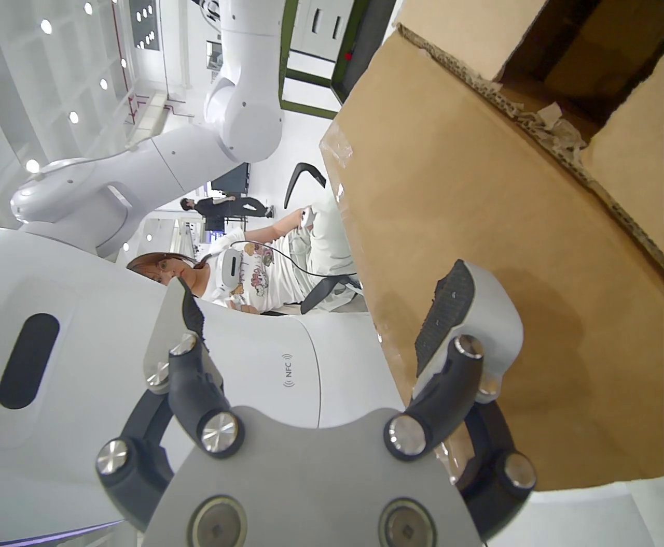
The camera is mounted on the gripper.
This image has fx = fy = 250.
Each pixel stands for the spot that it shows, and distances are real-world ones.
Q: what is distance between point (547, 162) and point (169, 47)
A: Approx. 6955 mm.
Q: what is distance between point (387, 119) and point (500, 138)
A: Approx. 109 mm.
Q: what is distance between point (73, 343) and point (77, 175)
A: Approx. 245 mm.
